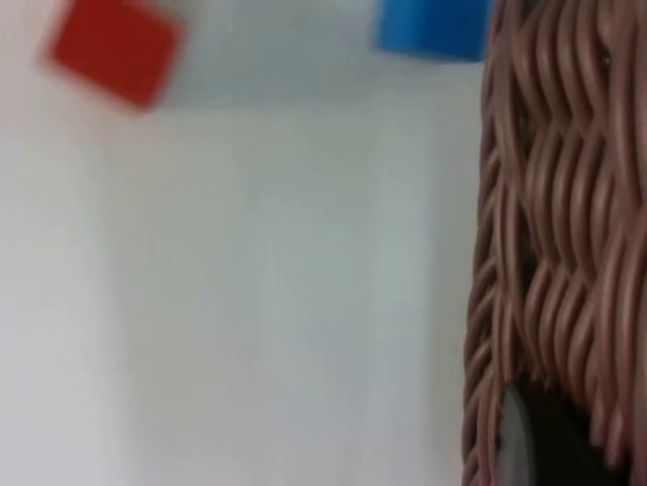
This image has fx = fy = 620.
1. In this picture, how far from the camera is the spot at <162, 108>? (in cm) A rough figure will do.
roughly 20cm
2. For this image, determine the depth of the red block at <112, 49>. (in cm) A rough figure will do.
roughly 17cm
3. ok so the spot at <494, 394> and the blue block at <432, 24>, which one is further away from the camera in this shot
the blue block at <432, 24>
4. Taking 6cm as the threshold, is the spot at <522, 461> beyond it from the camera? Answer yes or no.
yes
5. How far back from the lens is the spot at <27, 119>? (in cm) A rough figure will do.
roughly 19cm
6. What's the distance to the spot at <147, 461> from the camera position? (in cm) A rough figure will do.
roughly 23cm
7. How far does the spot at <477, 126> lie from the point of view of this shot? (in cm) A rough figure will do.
roughly 25cm
